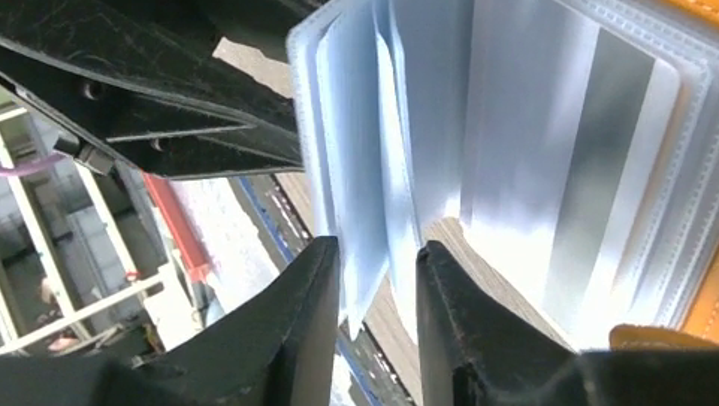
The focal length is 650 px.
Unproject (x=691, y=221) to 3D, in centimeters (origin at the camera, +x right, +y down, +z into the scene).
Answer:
(6.1, 0.3, 11.5)

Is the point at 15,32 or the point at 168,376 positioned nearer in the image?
the point at 168,376

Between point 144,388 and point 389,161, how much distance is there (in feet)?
0.35

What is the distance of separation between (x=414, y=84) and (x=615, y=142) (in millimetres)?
45

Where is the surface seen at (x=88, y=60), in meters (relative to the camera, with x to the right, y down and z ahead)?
(-0.061, -0.032, 0.146)

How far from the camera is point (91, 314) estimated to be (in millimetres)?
3678

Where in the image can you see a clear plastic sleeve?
[352,152]

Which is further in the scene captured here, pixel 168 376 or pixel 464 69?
pixel 464 69

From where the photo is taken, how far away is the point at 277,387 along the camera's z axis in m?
0.07

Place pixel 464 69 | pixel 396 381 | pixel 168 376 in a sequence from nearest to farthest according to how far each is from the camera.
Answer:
1. pixel 168 376
2. pixel 464 69
3. pixel 396 381

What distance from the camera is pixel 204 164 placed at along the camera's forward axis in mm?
199

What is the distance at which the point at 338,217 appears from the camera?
0.481 feet

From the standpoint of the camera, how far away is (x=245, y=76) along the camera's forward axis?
0.16 metres

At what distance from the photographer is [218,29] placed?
20.2 cm

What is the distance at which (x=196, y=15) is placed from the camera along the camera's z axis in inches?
7.75

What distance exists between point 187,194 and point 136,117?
0.61 metres

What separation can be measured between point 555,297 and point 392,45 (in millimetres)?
79

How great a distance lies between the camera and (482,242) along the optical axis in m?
0.18
